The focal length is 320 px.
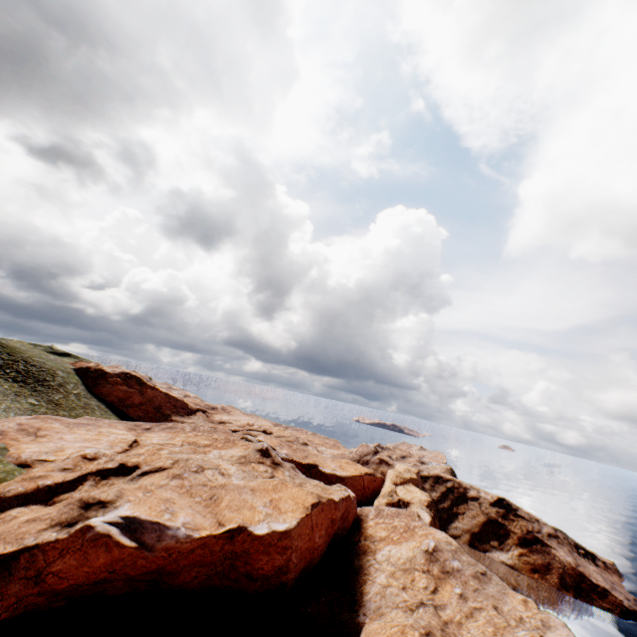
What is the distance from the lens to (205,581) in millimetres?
27234

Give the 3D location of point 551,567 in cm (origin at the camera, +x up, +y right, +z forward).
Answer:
(-4120, 3856, 5262)

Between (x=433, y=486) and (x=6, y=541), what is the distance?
6968cm

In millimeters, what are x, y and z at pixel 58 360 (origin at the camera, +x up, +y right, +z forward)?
(-8085, -49746, 60875)

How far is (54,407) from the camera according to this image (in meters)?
47.1

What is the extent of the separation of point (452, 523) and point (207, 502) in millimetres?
54306

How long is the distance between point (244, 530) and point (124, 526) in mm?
9242

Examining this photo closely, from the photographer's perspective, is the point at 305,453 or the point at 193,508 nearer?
the point at 193,508

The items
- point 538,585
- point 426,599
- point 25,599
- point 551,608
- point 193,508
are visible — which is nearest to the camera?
point 25,599

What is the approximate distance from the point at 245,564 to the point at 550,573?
5460 centimetres

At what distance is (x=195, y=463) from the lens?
36906 millimetres

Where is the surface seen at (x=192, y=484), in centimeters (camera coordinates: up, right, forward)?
(-1735, -1318, 3334)

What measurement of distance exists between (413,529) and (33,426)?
1968 inches

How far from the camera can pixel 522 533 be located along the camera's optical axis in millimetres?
57219

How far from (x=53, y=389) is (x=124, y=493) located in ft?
116

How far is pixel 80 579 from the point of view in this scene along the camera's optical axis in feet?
68.8

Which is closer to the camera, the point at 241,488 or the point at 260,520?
the point at 260,520

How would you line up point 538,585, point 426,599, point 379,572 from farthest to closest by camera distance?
point 538,585
point 379,572
point 426,599

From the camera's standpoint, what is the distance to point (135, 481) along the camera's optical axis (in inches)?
1254

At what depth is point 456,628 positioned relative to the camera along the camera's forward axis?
95.3ft

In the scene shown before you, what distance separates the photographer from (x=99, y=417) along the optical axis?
171ft

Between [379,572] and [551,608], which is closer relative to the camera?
[379,572]

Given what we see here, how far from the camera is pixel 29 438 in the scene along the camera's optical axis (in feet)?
119
